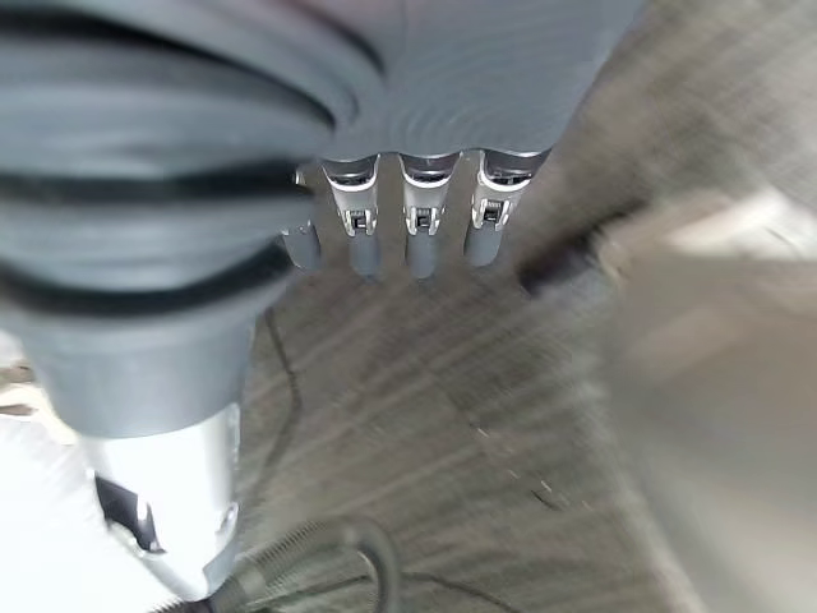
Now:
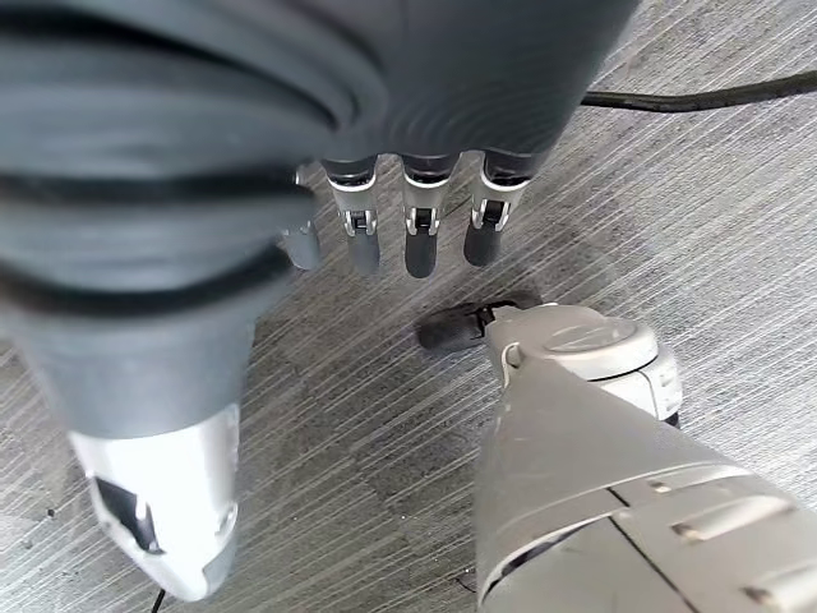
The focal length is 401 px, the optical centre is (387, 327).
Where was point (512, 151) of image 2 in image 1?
on the gripper
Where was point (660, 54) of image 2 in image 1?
out of view
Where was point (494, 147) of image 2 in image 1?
on the gripper
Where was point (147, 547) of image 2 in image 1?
on the gripper
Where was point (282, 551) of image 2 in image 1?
[364, 457]
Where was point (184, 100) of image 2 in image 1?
on the gripper
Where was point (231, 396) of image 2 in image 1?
on the gripper
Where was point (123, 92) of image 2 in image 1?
on the gripper
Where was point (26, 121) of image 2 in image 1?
on the gripper
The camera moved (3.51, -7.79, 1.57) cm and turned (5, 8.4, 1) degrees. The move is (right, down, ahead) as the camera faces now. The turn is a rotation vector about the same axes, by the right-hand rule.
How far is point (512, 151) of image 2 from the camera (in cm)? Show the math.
Same point in image 1: it moves with the camera, so can't triangulate
Estimated depth ≈ 8.8 cm
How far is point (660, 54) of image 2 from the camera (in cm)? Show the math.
Same point in image 1: out of view, so can't triangulate
Estimated depth ≈ 48.7 cm
